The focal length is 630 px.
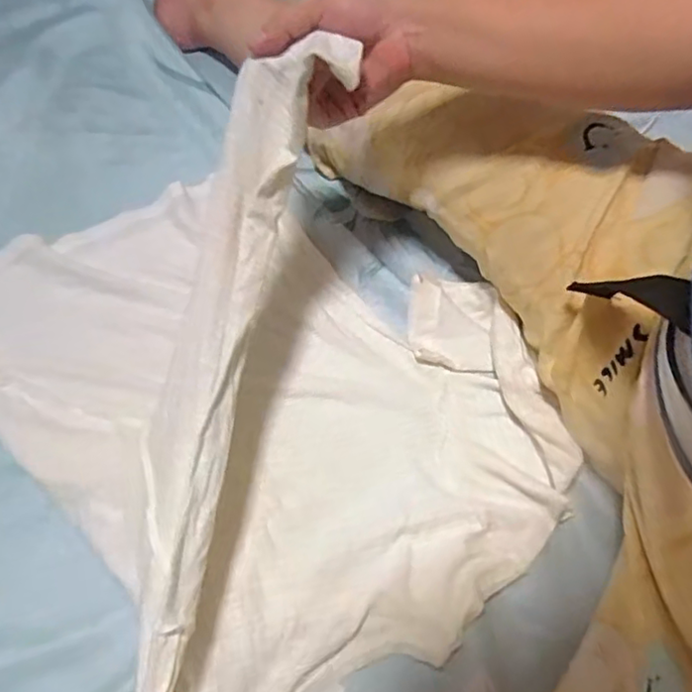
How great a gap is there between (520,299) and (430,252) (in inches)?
4.94

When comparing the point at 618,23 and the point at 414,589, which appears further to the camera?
the point at 414,589

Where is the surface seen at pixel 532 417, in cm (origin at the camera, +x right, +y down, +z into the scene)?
(14.7, 5.6, 50.1)

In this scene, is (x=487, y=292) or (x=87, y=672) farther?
(x=487, y=292)

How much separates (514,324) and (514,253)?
0.247 feet

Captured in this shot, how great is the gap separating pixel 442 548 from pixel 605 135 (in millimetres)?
335

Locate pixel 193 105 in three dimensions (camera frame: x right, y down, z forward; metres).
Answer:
(-0.158, -0.251, 0.642)

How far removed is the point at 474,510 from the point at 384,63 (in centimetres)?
33.0

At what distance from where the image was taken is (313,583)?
1.520ft

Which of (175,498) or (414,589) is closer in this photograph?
(175,498)

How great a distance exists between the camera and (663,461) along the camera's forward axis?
36.3 cm

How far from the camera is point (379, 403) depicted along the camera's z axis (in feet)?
1.742

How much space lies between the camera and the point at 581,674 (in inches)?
16.29

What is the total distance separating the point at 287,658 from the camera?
0.434 meters

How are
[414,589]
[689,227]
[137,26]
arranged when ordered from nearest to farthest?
[689,227]
[414,589]
[137,26]

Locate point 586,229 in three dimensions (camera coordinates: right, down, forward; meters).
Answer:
(0.174, -0.085, 0.453)

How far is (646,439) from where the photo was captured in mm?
389

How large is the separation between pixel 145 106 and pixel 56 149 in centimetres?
10.3

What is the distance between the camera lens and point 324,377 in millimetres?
541

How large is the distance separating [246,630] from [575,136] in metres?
0.430

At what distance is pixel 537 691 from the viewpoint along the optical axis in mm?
444

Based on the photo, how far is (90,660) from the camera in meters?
0.443

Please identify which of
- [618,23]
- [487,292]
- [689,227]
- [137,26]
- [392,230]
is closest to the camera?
[618,23]
